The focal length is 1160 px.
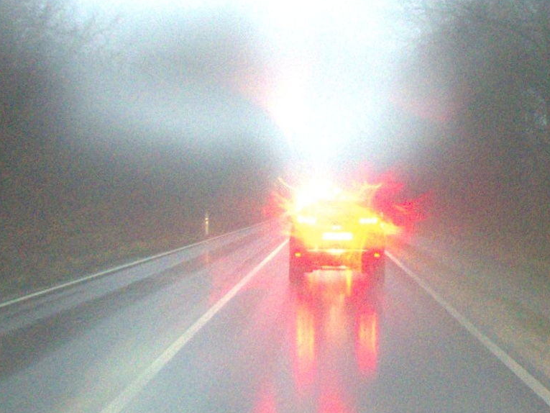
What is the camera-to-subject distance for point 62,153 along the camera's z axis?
143 ft

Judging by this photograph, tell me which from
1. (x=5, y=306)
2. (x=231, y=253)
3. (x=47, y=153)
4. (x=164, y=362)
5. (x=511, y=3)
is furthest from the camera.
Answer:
(x=47, y=153)

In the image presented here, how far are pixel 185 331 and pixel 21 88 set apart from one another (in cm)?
3610

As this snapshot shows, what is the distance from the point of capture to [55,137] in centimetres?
4315

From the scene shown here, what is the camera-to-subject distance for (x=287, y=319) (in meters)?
20.0

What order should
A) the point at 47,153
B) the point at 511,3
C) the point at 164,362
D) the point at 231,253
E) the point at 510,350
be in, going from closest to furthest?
the point at 164,362 < the point at 510,350 < the point at 231,253 < the point at 511,3 < the point at 47,153

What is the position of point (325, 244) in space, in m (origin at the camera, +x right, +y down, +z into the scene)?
(0.87, 0.63, 19.97)

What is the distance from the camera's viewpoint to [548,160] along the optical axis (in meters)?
43.7

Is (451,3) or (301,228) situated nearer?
(301,228)

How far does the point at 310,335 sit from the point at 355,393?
1213 mm

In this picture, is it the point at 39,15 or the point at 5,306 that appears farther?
the point at 39,15

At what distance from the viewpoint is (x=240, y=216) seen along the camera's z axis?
20.1m

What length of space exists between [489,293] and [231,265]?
4.43m

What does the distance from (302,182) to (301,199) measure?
0.32m

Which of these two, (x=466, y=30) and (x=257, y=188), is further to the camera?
(x=466, y=30)

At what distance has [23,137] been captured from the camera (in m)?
43.4

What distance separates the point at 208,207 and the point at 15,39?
1598 centimetres

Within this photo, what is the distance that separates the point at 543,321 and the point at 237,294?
225 inches

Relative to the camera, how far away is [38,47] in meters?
41.8

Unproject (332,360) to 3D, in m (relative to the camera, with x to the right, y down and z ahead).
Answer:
(0.99, 2.52, 19.99)

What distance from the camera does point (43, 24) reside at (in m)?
41.0

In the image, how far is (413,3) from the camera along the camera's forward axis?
41281 millimetres

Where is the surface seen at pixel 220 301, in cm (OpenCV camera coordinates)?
(-78, 132, 1701)
